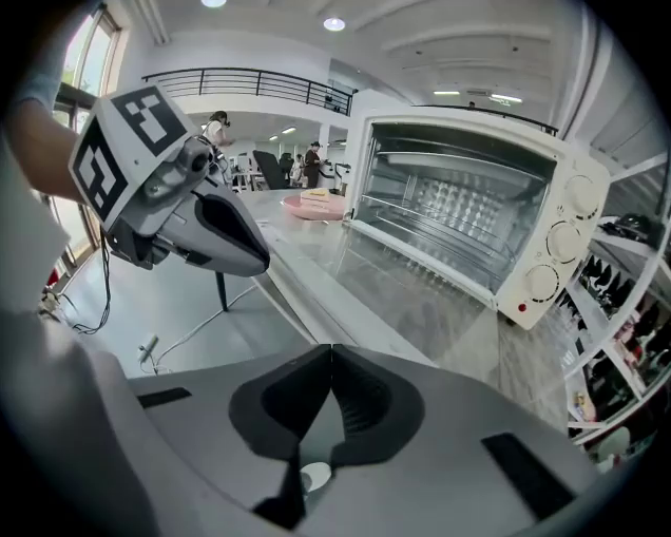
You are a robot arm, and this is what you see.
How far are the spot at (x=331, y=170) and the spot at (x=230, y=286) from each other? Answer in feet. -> Approx. 14.1 feet
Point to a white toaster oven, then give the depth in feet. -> (x=474, y=208), 1.1 feet
